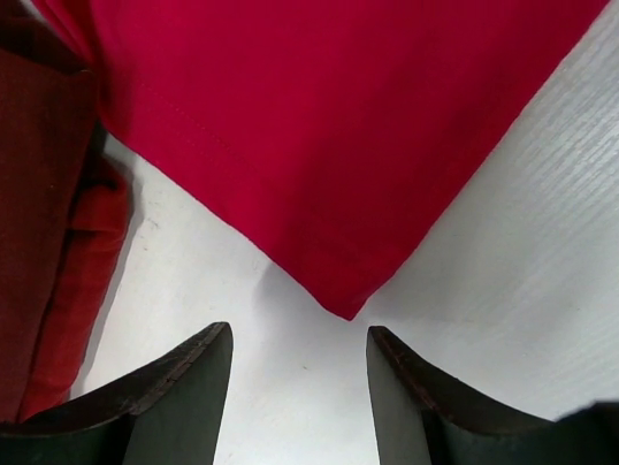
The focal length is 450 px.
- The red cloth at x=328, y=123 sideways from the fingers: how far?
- 0.9 cm right
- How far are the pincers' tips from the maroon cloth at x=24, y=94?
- approximately 10.3 cm
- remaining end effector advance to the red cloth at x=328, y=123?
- approximately 3.3 cm
